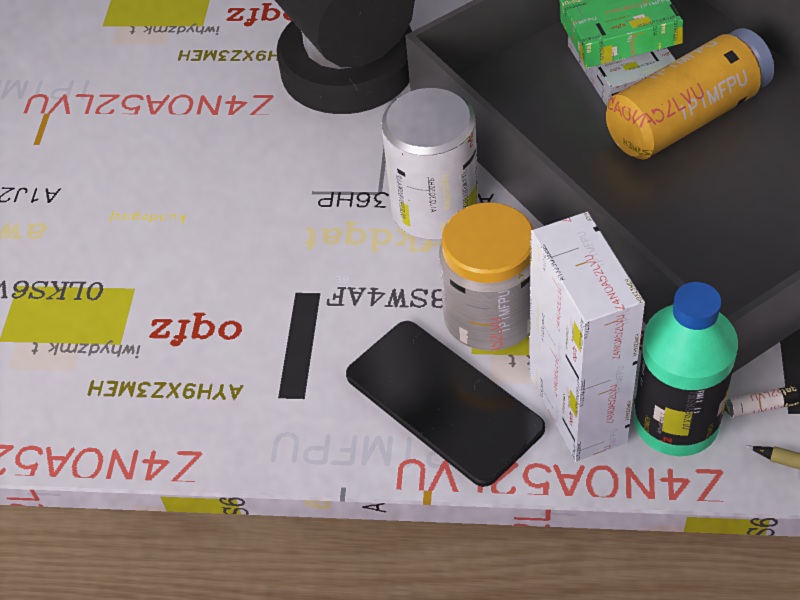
measured depth of the jar at (486,276) (mm): 952
lens-to-can at (430,159) distance (mm): 1019
pixel (261,499) depth (from camera) (mm): 966
viewer distance to the bottle at (685,372) (mm): 878
closer: the battery at (762,401) or pixel (289,41): battery at (762,401)
Euclidean the can at (430,159)–the battery at (762,401) (mm): 309
the jar at (486,276)–the bottle at (685,372) distance (mm): 162
range to pixel (488,578) (mm): 1738
